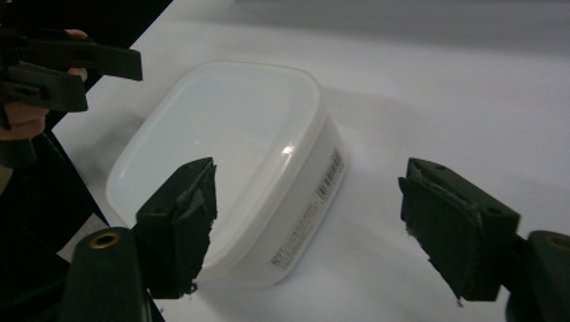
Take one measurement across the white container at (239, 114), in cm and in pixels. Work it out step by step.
Real size ≈ 12.7 cm
Edges: (160, 104), (316, 226)
Apparent size = √((316 - 160)² + (226 - 104)²) = 198 px
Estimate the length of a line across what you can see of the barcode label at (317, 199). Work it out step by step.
Real size ≈ 7.2 cm
Edges: (279, 267), (342, 157)
Apparent size = √((342 - 279)² + (267 - 157)²) = 127 px
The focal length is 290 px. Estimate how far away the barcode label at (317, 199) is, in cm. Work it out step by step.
Depth = focal length × real size / apparent size = 290 × 7.2 / 127 = 16.4 cm
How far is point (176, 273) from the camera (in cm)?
7.0
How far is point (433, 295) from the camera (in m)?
0.135
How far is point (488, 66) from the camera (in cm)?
17.7
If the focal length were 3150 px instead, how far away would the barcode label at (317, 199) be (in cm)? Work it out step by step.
Depth = focal length × real size / apparent size = 3150 × 7.2 / 127 = 178.6 cm
